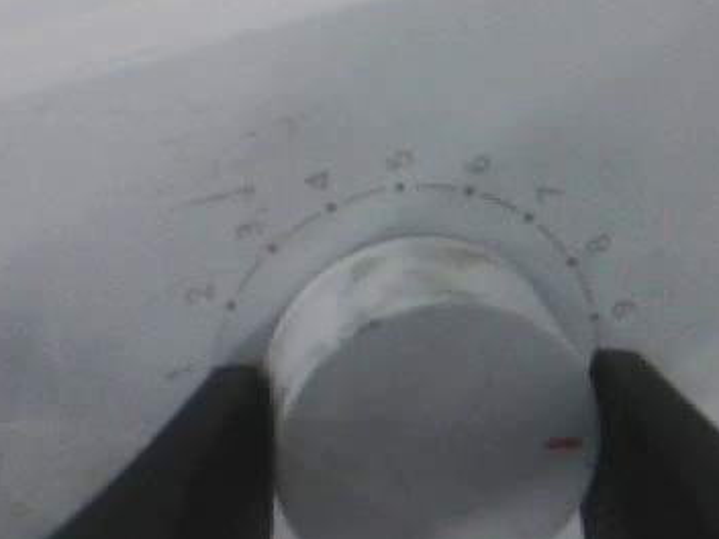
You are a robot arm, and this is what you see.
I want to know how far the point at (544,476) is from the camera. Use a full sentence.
The camera is separated from the point at (544,476) by 11.3 cm.
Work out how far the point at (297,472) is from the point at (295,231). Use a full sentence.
The 3D distance between the point at (297,472) and the point at (295,231) comes to 2.6 cm.
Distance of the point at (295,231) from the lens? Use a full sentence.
The distance between the lens and the point at (295,231) is 11.5 cm.
